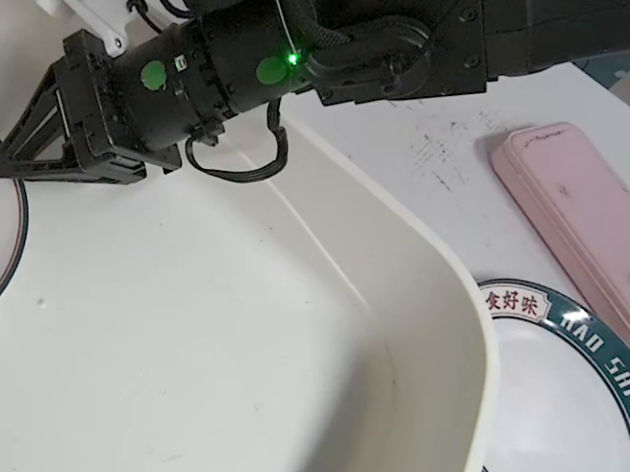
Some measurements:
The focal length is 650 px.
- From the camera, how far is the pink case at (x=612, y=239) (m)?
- 0.585 m.
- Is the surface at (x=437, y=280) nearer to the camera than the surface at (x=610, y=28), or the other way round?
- The surface at (x=610, y=28).
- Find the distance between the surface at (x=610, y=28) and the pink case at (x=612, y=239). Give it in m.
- 0.324 m.
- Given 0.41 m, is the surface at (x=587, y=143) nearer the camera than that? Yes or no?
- No.
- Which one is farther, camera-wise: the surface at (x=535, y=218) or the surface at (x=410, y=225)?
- The surface at (x=535, y=218).
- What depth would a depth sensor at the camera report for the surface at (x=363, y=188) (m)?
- 0.416 m.
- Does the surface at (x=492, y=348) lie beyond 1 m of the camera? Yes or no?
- No.
